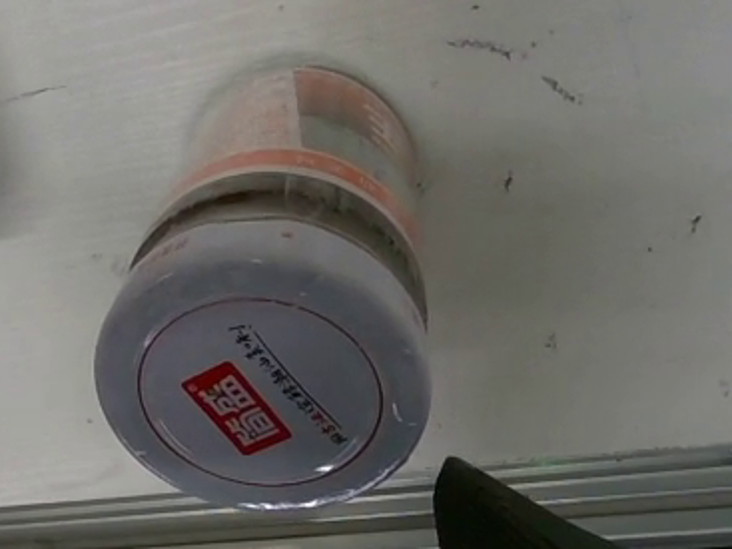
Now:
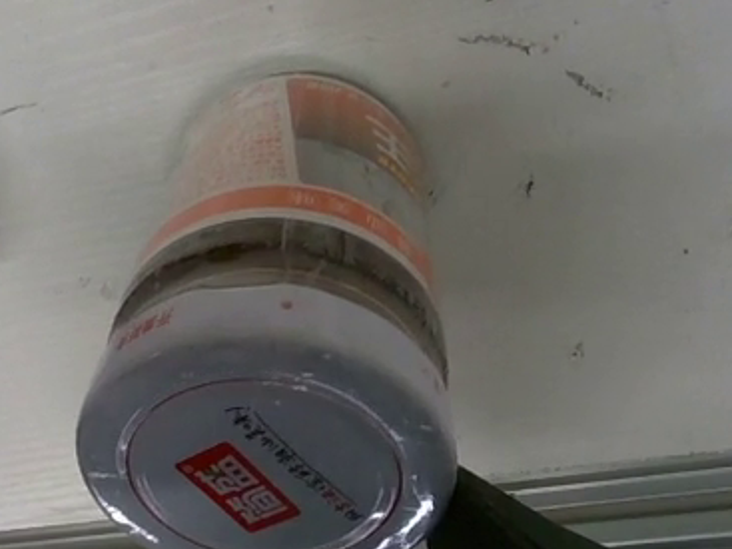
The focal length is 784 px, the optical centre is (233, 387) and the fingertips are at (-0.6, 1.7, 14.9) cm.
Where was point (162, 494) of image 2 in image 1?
[167, 414]
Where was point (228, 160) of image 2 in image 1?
[239, 131]
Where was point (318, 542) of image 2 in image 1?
[305, 465]
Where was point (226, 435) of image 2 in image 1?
[229, 354]
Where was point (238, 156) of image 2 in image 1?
[248, 128]
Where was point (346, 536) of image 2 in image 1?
[331, 459]
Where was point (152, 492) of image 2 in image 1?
[158, 411]
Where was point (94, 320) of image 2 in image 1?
[103, 296]
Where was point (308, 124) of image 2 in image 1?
[311, 105]
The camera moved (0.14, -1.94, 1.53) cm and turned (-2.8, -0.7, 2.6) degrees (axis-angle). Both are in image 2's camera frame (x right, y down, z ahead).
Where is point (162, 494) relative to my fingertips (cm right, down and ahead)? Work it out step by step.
In image 1: (167, 414)
Lens distortion: small
Without the rotation = (167, 414) rotated by (2.8, 0.7, -2.6) degrees = (177, 378)
Disparity in y = 378 - 494 = -116 px
Pixels from centre = 378 - 387 = -9 px
Depth = (focal length × move down - pixels from centre × move ahead) / disparity = (784 × (-1.94) - (-9) × 1.53) / (-116) = (-1520.96 - (-13.77)) / (-116) = -1507.19 / (-116) = 13.0 cm
Right of the camera = (x - centre x) × depth / focal length = (162 - 233) × 13.0 / 784 = -1.2 cm
Down from the camera = (y - centre y) × depth / focal length = (494 - 387) × 13.0 / 784 = 1.8 cm
From the fingertips = (right, down, depth) - fingertips = (-1.2, 1.8, 13.0) - (-0.6, 1.7, 14.9) = (-0.6, 0.1, -1.9) cm
Between the fingers? maybe
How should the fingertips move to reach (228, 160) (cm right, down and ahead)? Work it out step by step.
In image 1: (239, 131)
Lens distortion: small
Without the rotation = (239, 131) rotated by (2.8, 0.7, -2.6) degrees = (236, 88)
Disparity in y = 88 - 160 = -72 px
Pixels from centre = 88 - 387 = -299 px
Depth = (focal length × move down - pixels from centre × move ahead) / disparity = (784 × (-1.94) - (-299) × 1.53) / (-72) = (-1520.96 - (-457.47)) / (-72) = -1063.49 / (-72) = 14.8 cm
Right of the camera = (x - centre x) × depth / focal length = (228 - 233) × 14.8 / 784 = -0.1 cm
Down from the camera = (y - centre y) × depth / focal length = (160 - 387) × 14.8 / 784 = -4.3 cm
From the fingertips = (right, down, depth) - fingertips = (-0.1, -4.3, 14.8) - (-0.6, 1.7, 14.9) = (0.5, -6.0, -0.1) cm
Between the fingers? no
